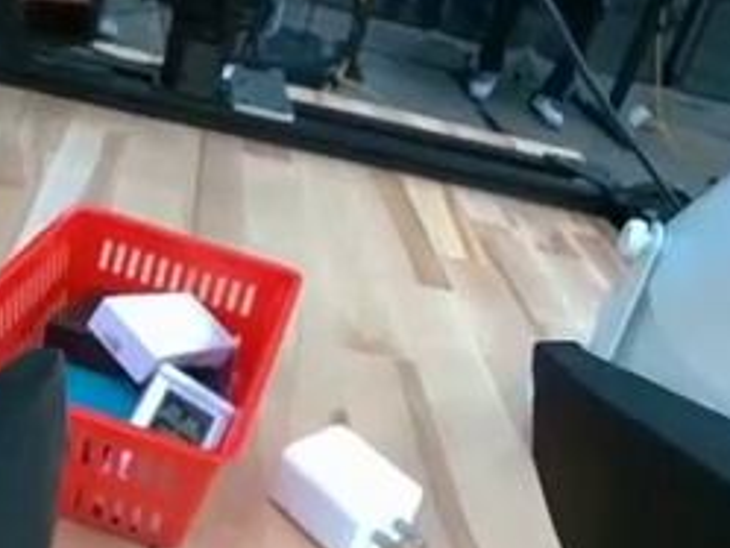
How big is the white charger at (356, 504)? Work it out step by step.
True size ≈ 6.1 cm
Endpoints: (288, 446), (406, 547)
Size in the image = √((406 - 288)² + (547 - 446)²) = 155 px
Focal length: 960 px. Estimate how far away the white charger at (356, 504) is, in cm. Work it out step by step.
Depth = focal length · true size / size in the image = 960 · 6.1 / 155 = 37.8 cm
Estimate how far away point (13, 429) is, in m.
0.086
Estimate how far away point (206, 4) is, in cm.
71.6
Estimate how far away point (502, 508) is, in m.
0.410
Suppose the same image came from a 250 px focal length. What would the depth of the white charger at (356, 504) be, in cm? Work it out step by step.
Depth = focal length · true size / size in the image = 250 · 6.1 / 155 = 9.8 cm
